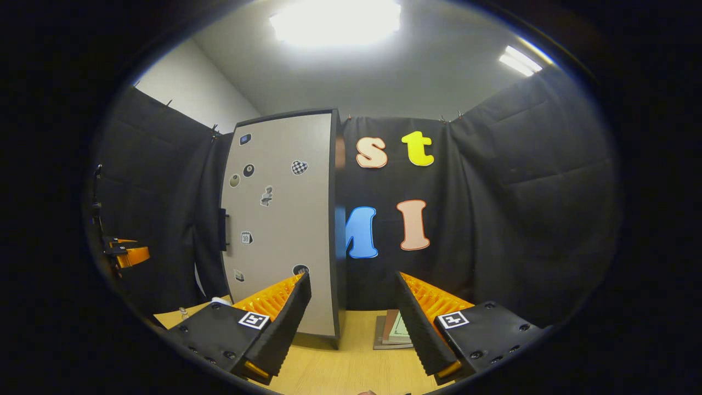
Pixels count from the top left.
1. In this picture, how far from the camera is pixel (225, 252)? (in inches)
approximately 19.3 in
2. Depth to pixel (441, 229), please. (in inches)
approximately 34.6 in
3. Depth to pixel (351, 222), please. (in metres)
approximately 0.934 m
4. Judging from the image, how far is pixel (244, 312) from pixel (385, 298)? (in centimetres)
approximately 99.1 cm
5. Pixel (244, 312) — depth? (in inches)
approximately 2.5 in
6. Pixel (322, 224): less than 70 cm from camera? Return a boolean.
true
